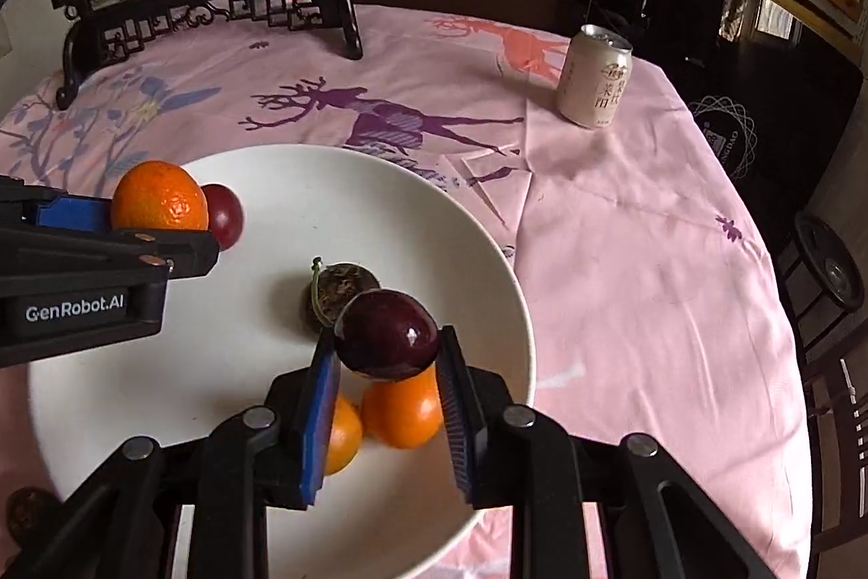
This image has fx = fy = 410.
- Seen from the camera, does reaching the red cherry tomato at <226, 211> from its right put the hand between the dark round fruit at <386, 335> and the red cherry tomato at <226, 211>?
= yes
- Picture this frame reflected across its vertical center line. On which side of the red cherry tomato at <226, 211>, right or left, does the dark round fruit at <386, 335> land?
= left
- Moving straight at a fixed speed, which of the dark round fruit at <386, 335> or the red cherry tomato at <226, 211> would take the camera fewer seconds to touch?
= the dark round fruit
